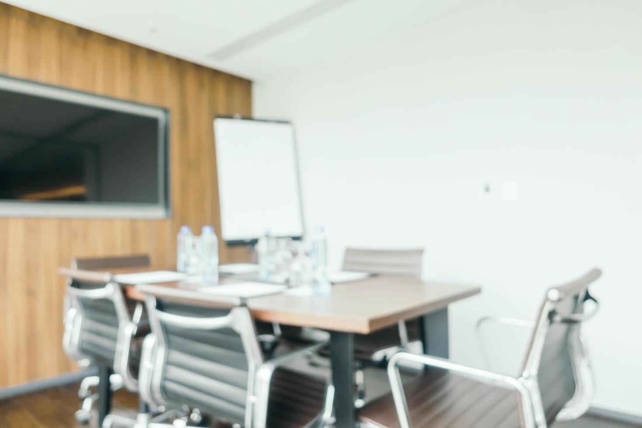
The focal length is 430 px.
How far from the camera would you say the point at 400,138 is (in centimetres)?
368

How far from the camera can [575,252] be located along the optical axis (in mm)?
2791

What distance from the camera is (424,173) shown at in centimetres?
352

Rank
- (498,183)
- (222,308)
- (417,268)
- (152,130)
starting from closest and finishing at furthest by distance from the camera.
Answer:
(222,308) < (417,268) < (498,183) < (152,130)

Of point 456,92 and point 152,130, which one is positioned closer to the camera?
point 456,92

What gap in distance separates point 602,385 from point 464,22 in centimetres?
269

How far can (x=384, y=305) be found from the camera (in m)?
1.56

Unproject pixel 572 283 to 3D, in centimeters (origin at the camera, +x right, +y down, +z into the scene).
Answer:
(71, 20, 123)

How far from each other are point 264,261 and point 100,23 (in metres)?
2.45

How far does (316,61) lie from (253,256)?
2041 millimetres

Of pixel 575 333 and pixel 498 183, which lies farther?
pixel 498 183

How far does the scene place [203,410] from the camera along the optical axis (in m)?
1.49

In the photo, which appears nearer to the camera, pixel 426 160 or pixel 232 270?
pixel 232 270

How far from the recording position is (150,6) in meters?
3.15

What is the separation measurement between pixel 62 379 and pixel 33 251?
3.37 ft

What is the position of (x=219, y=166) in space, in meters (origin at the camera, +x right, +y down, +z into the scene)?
(-0.97, -0.45, 4.12)

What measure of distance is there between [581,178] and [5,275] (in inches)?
157

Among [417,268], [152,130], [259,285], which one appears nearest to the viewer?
[259,285]

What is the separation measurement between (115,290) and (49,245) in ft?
6.19

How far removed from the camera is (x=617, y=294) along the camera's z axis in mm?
2633

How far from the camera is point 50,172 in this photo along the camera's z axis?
340 cm

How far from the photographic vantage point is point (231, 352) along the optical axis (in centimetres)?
140

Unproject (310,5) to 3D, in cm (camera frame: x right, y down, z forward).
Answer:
(-8, -152, 316)
